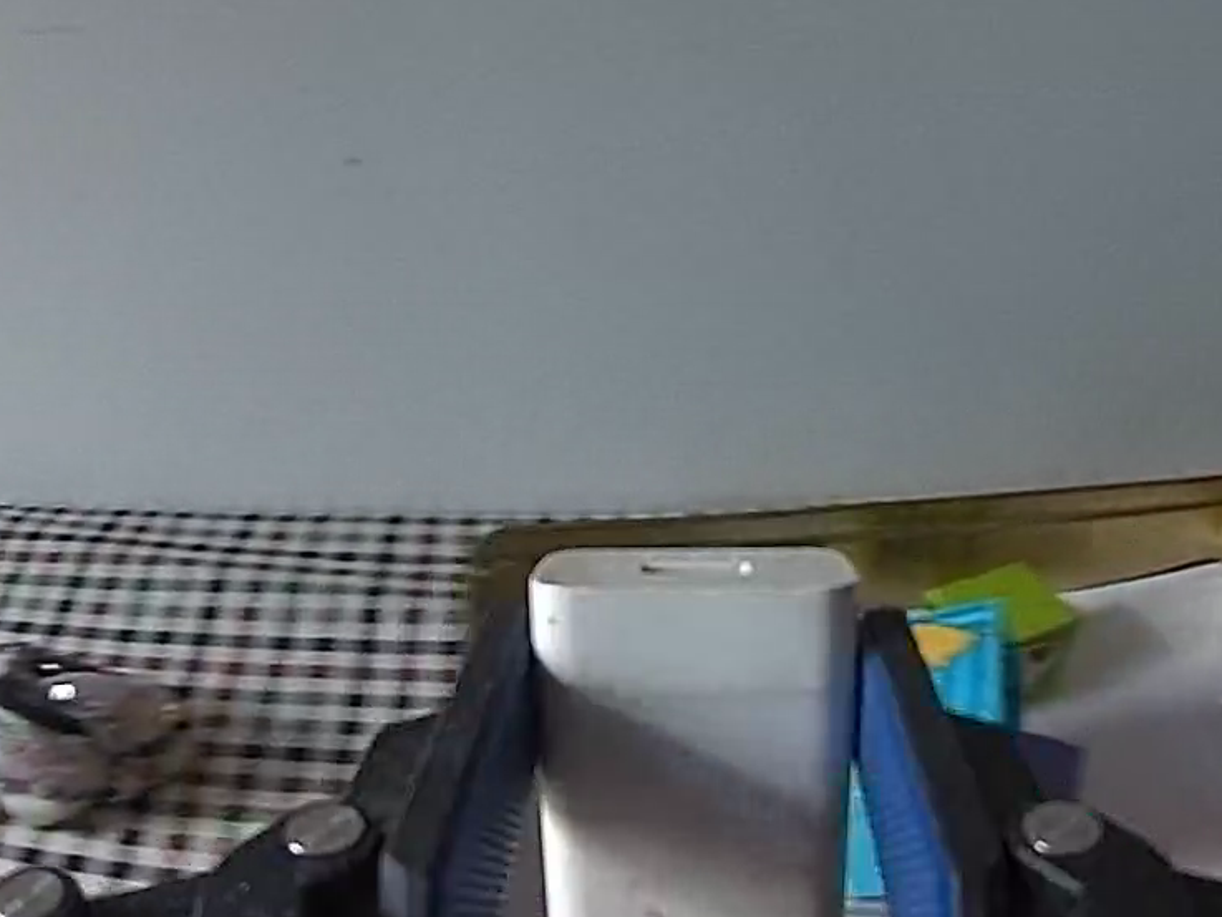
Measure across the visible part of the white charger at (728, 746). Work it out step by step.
Physical span ≈ 2.9 cm
Edge pixels: (544, 746), (851, 746)
Span in pixels = 851 - 544 = 307 px
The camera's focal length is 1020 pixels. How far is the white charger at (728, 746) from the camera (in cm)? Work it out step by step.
Depth = focal length · physical span / span in pixels = 1020 · 2.9 / 307 = 9.6 cm
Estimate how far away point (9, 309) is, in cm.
29.4
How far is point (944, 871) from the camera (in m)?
0.063
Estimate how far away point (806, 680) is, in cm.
9.0
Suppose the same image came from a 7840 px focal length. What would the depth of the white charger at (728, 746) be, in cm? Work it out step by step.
Depth = focal length · physical span / span in pixels = 7840 · 2.9 / 307 = 74.1 cm
